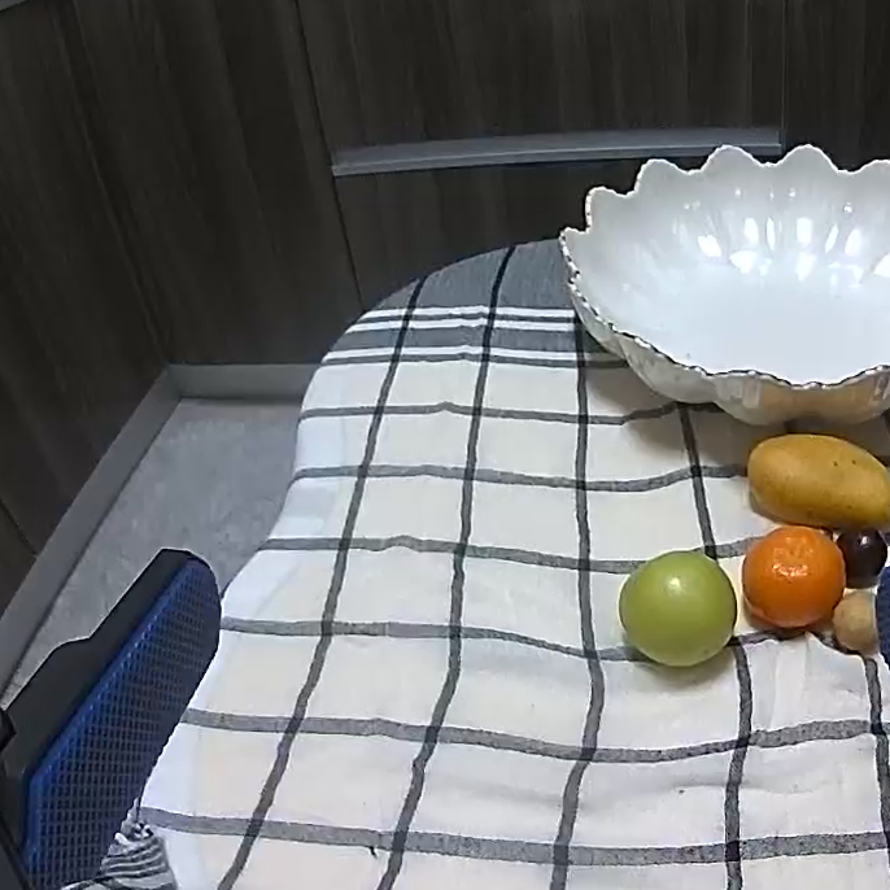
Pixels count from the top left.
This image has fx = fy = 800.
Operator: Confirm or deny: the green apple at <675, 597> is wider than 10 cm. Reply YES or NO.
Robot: NO
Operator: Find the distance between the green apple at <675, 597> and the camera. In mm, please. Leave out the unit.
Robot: 295
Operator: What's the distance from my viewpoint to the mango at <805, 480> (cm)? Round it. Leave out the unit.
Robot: 36
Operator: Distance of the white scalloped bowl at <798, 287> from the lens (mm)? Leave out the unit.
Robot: 542
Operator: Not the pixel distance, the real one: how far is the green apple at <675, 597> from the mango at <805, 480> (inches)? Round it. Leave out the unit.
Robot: 4
